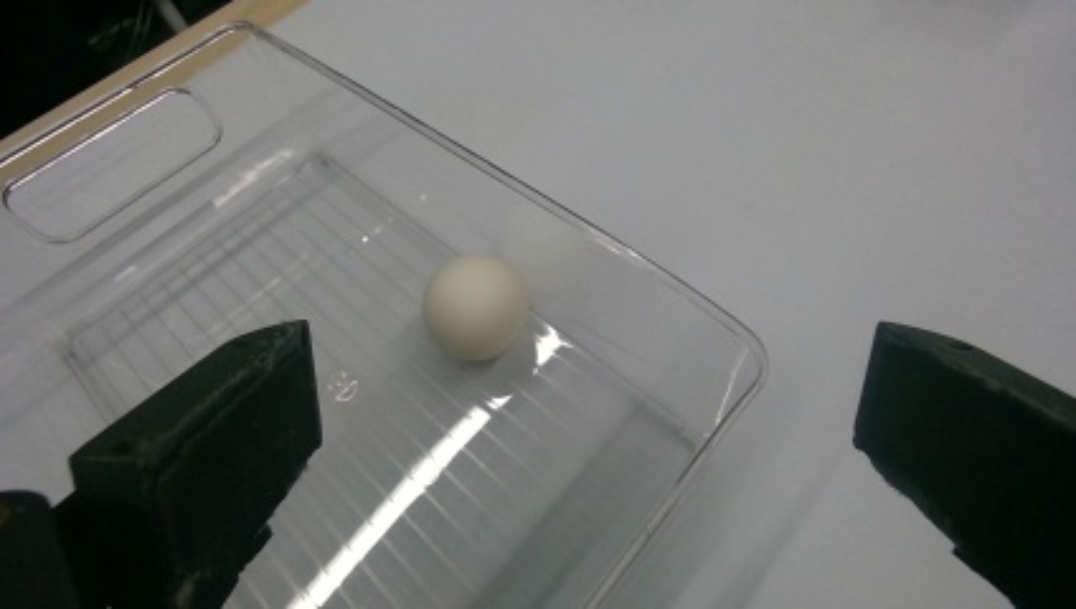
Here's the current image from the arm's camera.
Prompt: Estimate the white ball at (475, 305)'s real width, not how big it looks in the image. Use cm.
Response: approximately 4 cm

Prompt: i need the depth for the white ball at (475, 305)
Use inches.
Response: approximately 8 in

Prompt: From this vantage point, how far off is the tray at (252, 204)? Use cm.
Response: approximately 29 cm

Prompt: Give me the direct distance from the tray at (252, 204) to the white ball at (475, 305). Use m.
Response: approximately 0.16 m

